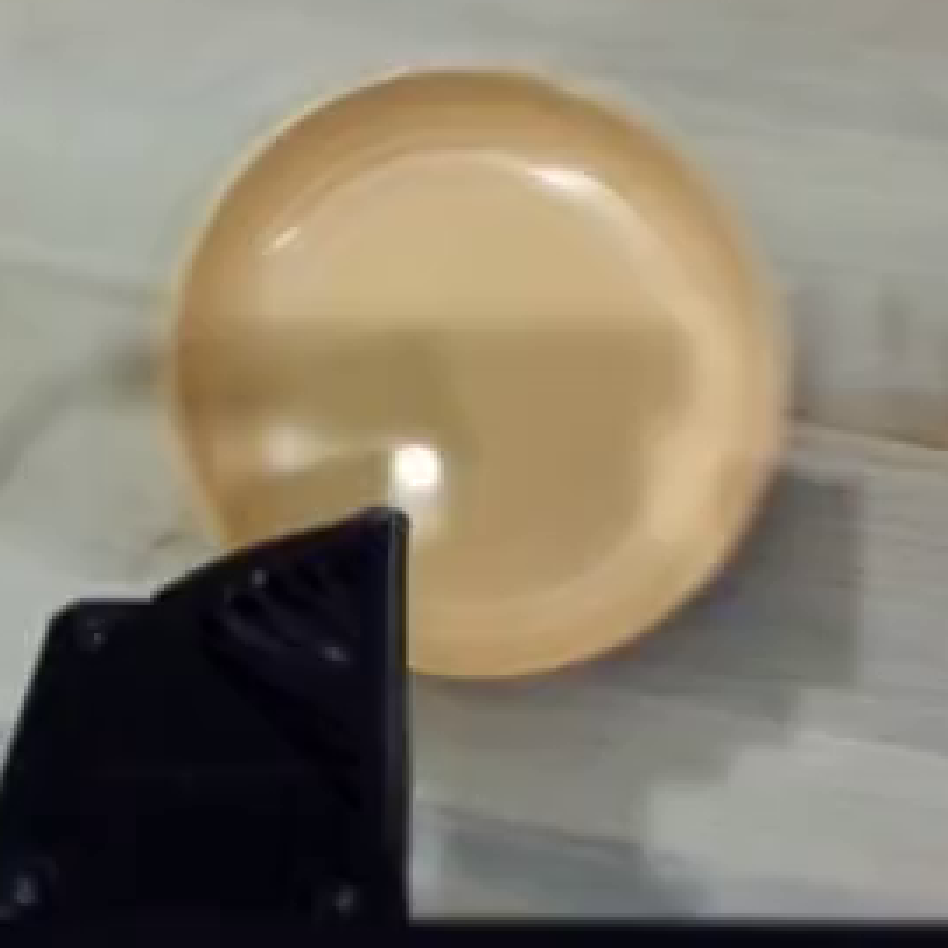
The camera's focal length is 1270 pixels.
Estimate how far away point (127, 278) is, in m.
0.39
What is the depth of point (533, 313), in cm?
38.9
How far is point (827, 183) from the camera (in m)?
0.39
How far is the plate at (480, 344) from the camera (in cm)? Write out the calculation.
Real span: about 18.8 cm
Edges: (222, 193), (737, 537)
Apparent span = sqrt((737 - 222)^2 + (537 - 193)^2) = 619 px
Distance from the camera = focal length * real span / apparent span = 1270 * 18.8 / 619 = 38.6 cm
